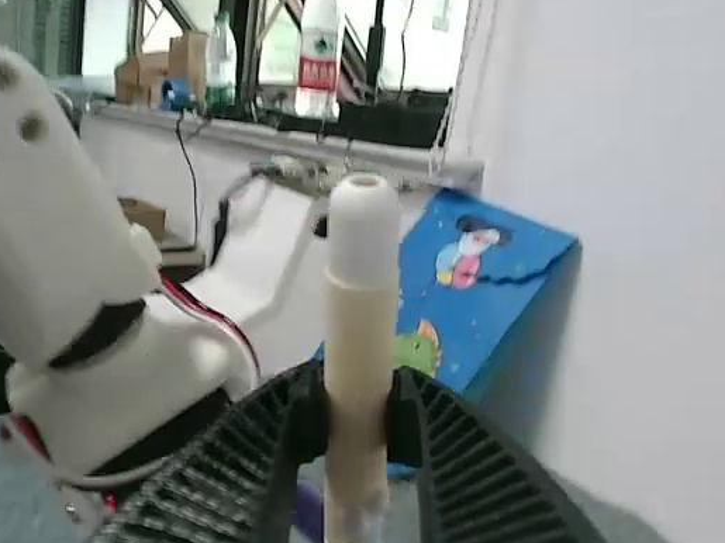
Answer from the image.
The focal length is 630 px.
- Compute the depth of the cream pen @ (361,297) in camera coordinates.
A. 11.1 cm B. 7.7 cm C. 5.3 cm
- A.
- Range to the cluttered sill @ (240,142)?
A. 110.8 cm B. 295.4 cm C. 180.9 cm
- A.
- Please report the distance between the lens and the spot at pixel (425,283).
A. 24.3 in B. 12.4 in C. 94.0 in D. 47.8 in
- A.
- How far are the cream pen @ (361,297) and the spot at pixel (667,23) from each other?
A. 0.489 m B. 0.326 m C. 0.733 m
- A.
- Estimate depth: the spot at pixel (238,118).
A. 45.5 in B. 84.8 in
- A.
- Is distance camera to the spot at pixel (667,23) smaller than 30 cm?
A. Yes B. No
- B.
